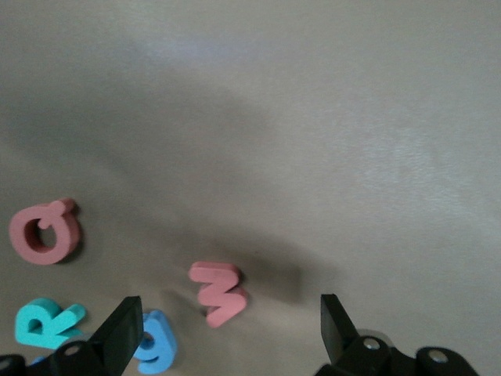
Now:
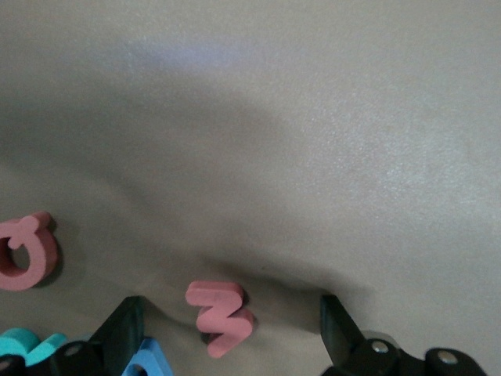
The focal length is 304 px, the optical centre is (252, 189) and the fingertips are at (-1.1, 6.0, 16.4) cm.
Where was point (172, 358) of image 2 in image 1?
[176, 326]
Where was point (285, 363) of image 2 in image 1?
[273, 333]
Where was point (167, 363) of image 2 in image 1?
[171, 332]
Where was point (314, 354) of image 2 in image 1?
[299, 328]
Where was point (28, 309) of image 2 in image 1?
[53, 281]
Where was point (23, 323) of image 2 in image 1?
[47, 293]
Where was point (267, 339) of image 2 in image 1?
[259, 312]
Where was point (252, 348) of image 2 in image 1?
[245, 320]
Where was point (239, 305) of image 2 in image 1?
[236, 283]
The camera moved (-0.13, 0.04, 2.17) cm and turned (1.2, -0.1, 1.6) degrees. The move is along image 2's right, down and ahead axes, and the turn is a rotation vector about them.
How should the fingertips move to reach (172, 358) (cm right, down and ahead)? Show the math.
Match in image 1: (176, 326)
Lens distortion: small
With the camera's turn undone = (176, 326) rotated by (-1.2, 0.1, -1.6) degrees = (180, 336)
Parallax in y = 336 - 358 = -22 px
Pixels from centre = 336 - 189 = 147 px
Depth = (focal length × move down - pixels from centre × move ahead) / parallax = (304 × 0.04 - 147 × 2.17) / (-22) = (12.16 - 318.99) / (-22) = -306.83 / (-22) = 13.9 cm
Right of the camera = (x - centre x) × depth / focal length = (172 - 252) × 13.9 / 304 = -3.7 cm
Down from the camera = (y - centre y) × depth / focal length = (358 - 189) × 13.9 / 304 = 7.7 cm
Offset = (right, down, depth) - fingertips = (-3.7, 7.7, 13.9) - (-1.1, 6.0, 16.4) = (-2.6, 1.7, -2.5) cm
Is that point where the fingertips would close? maybe
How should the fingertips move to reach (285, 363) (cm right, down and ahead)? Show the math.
Match in image 1: (273, 333)
Lens distortion: small
With the camera's turn undone = (273, 333) rotated by (-1.2, 0.1, -1.6) degrees = (278, 340)
Parallax in y = 340 - 363 = -23 px
Pixels from centre = 340 - 189 = 151 px
Depth = (focal length × move down - pixels from centre × move ahead) / parallax = (304 × 0.04 - 151 × 2.17) / (-23) = (12.16 - 327.67) / (-23) = -315.51 / (-23) = 13.7 cm
Right of the camera = (x - centre x) × depth / focal length = (285 - 252) × 13.7 / 304 = 1.5 cm
Down from the camera = (y - centre y) × depth / focal length = (363 - 189) × 13.7 / 304 = 7.8 cm
Offset = (right, down, depth) - fingertips = (1.5, 7.8, 13.7) - (-1.1, 6.0, 16.4) = (2.6, 1.8, -2.7) cm
Is that point where the fingertips would close? maybe
